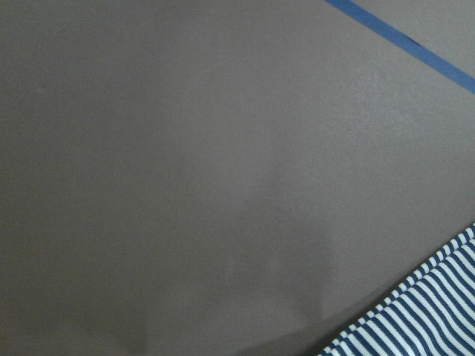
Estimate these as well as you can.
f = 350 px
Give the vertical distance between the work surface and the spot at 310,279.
about 0mm

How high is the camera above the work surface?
about 179mm

